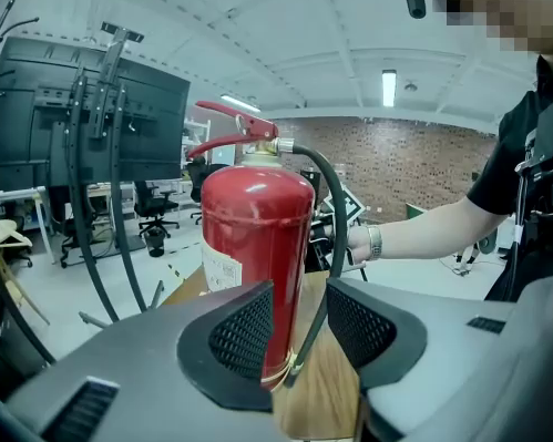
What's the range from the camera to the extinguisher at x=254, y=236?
Roughly 5.7 inches.
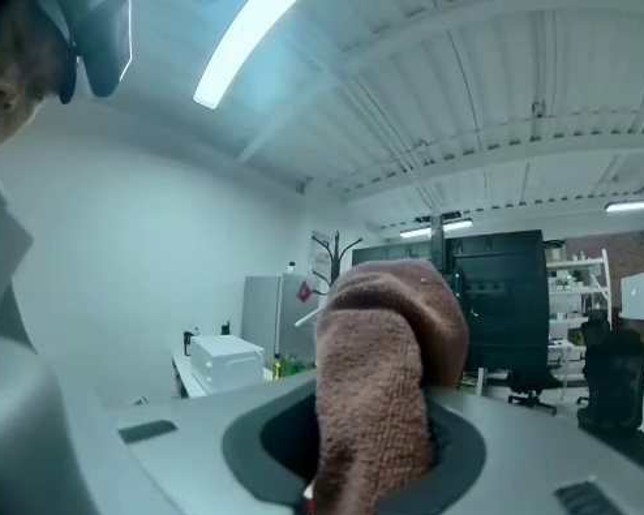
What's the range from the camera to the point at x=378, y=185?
Roughly 99.2 inches.
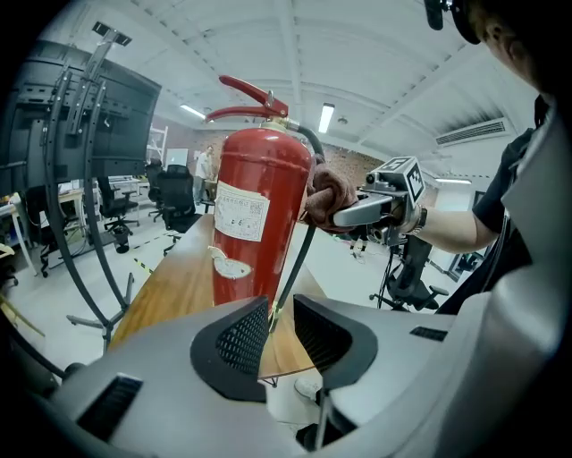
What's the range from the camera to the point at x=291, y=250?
Roughly 28.8 inches.
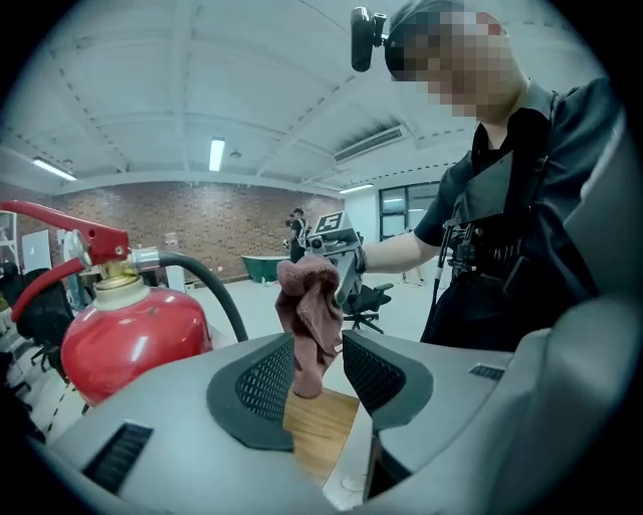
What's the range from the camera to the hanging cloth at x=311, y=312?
Roughly 5.5 inches.
